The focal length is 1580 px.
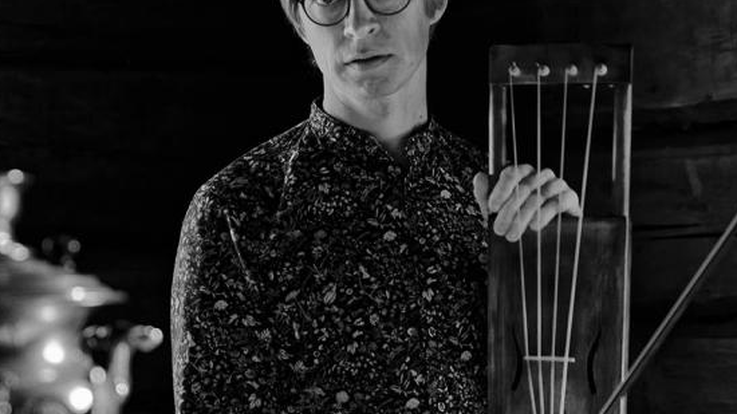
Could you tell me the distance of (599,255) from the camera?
2.32m

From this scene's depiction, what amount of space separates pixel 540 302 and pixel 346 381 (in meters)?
0.29

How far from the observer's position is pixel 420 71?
2.43 metres

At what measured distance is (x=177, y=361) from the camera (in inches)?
87.1

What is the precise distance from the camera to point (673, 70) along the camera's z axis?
2634 millimetres

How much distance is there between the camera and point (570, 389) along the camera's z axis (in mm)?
2293

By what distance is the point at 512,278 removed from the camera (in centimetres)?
226

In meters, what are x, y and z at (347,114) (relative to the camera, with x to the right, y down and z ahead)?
(-0.03, -0.14, 2.41)

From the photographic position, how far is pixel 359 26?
2.33 meters

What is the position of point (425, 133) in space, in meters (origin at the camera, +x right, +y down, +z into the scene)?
(0.09, -0.11, 2.43)

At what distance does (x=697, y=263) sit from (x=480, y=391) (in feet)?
1.61

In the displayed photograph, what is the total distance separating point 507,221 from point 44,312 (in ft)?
3.91

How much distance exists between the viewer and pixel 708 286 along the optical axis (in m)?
2.57

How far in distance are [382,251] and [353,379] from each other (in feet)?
0.65

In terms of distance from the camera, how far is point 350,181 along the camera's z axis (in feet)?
7.72

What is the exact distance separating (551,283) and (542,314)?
0.06 meters

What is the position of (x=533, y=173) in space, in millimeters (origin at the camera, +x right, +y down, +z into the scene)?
(240, -48, 2344)

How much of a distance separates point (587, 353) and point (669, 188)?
438 mm
